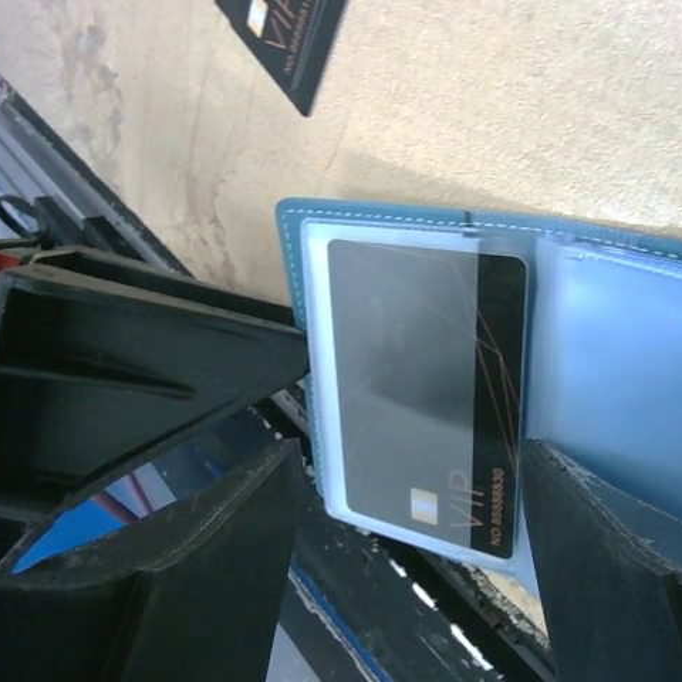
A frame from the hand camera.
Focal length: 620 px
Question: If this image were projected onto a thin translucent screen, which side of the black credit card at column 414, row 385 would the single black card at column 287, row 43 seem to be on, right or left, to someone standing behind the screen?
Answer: Right.

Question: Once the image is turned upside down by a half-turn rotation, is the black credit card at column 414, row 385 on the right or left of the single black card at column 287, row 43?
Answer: Left.

